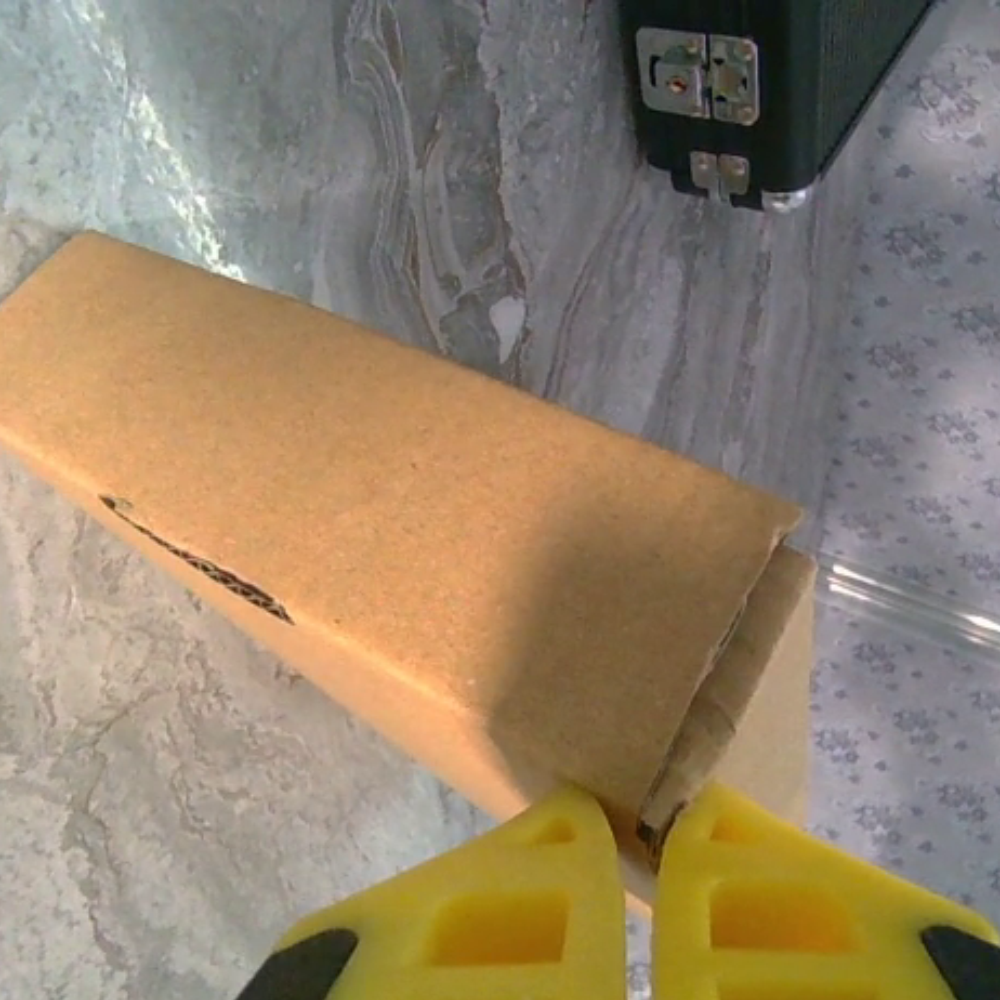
Compute the distance along the gripper's forward axis from the finger tips to the box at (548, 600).

1.3 cm.

Need the left-right offset of the box wrt the fingertips.

Left: 0.9 cm.

Up or down from the gripper's aim in the wrist cam: how far to the box?

Up: 2.3 cm.

